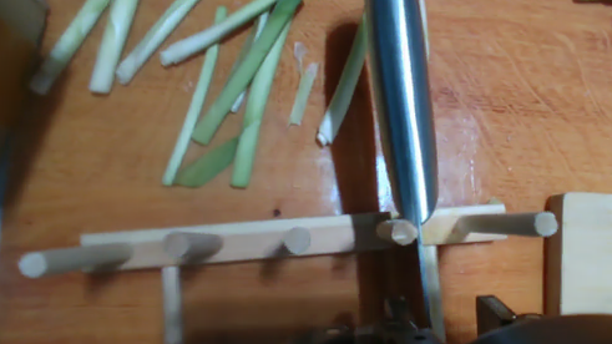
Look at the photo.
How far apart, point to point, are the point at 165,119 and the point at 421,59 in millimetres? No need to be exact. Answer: Roughly 155 mm.
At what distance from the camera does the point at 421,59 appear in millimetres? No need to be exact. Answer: 211 mm, roughly.
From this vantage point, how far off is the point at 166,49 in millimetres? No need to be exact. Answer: Looks like 313 mm.
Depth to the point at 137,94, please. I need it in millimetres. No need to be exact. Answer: It's roughly 311 mm from the lens.
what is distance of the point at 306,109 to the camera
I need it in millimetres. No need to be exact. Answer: Estimated at 309 mm.
